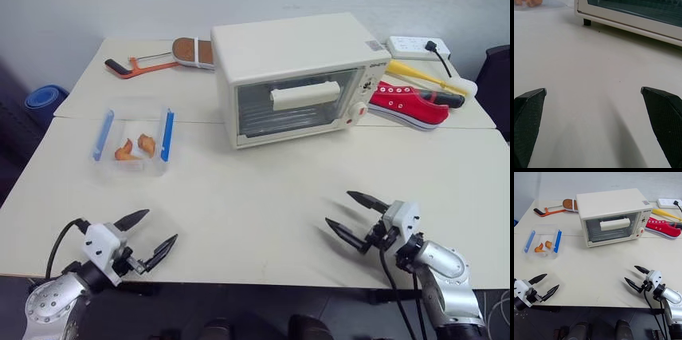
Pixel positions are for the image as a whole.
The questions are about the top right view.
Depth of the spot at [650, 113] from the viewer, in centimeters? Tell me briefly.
Estimated at 9.4 centimetres.

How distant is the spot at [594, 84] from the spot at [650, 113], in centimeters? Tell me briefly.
9.1 centimetres

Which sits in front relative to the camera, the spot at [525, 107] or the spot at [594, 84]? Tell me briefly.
The spot at [525, 107], by the look of it.

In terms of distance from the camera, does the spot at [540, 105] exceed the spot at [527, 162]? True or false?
True.

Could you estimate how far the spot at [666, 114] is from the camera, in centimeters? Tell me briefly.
Somewhere near 7.5 centimetres.

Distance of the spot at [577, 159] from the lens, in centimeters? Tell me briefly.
Depth: 10.4 centimetres.

